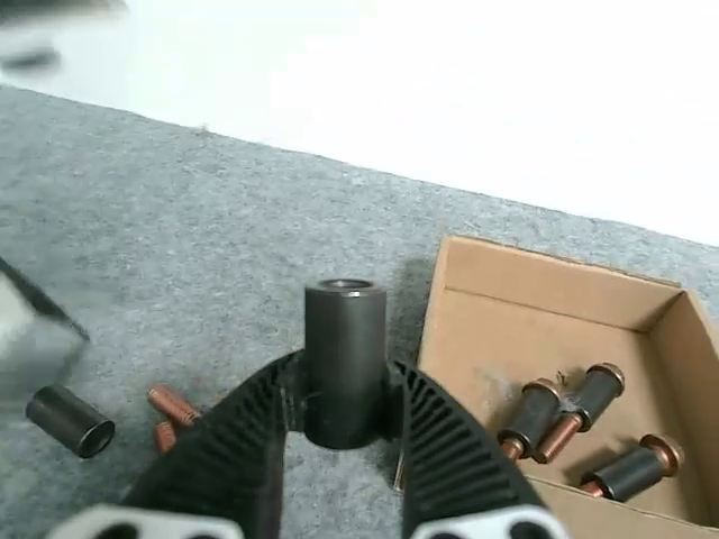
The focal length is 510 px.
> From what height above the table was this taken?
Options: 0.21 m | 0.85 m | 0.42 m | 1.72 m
0.21 m
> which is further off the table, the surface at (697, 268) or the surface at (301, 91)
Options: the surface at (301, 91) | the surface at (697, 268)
the surface at (301, 91)
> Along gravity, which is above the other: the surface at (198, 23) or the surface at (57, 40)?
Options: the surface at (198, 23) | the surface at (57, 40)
the surface at (198, 23)
